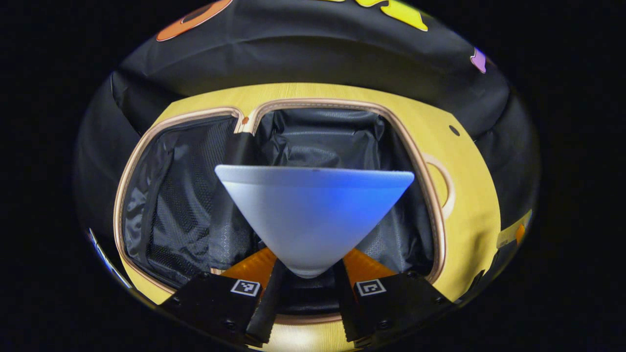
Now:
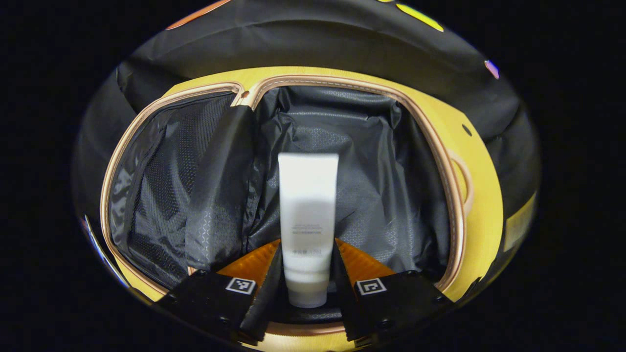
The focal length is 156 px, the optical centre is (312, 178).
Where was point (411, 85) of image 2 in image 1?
[396, 92]
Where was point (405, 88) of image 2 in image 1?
[390, 97]
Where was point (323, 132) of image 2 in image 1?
[314, 150]
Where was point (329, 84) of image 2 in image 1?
[317, 105]
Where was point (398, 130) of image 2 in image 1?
[382, 142]
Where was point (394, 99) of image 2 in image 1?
[377, 114]
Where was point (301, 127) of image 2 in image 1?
[295, 146]
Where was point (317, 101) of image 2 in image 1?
[308, 121]
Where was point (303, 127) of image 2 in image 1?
[297, 147]
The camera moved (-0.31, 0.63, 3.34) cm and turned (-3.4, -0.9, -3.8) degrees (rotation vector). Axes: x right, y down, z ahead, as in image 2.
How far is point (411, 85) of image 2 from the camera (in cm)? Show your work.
Same point in image 1: (396, 92)
Lens distortion: too large to triangulate
Depth ≈ 33.4 cm
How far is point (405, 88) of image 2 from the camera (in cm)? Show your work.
Same point in image 1: (390, 97)
Lens distortion: too large to triangulate
Depth ≈ 32.6 cm
